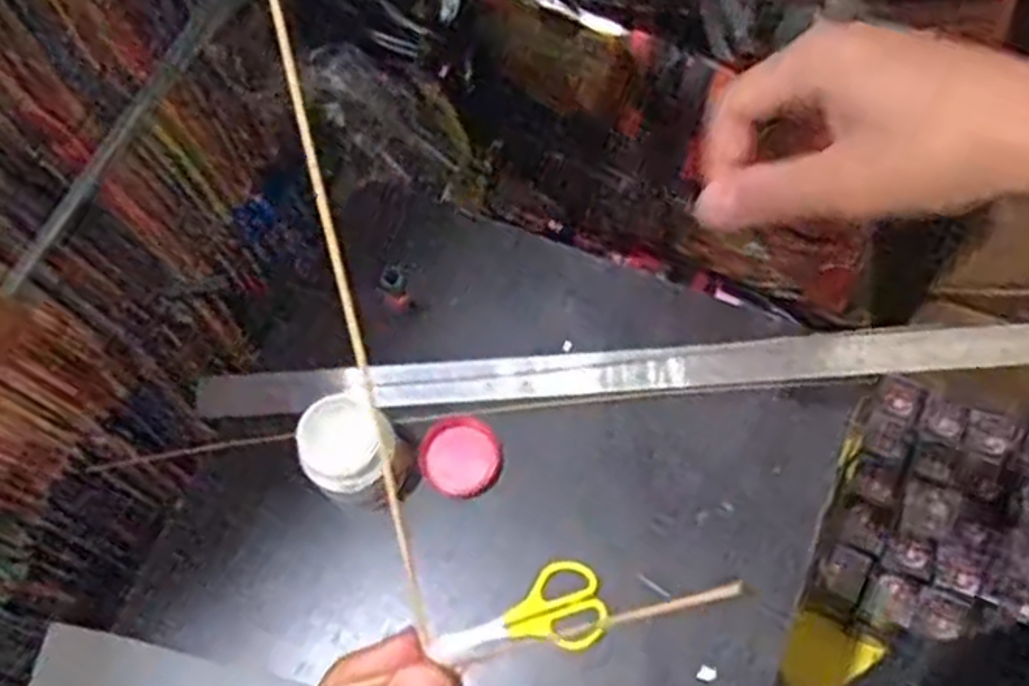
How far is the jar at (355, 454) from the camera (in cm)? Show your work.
Opposite edges: (307, 408), (383, 501)
True size ≈ 7.7 cm
Size in pixels = √((383 - 307)² + (501 - 408)²) = 120 px
Focal length ≈ 990 px
Distance = focal length × true size / size in pixels = 990 × 7.7 / 120 = 63.5 cm
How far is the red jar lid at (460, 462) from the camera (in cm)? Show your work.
Opposite edges: (417, 458), (503, 458)
True size ≈ 5.7 cm
Size in pixels = 503 - 417 = 86 px
Distance = focal length × true size / size in pixels = 990 × 5.7 / 86 = 65.6 cm
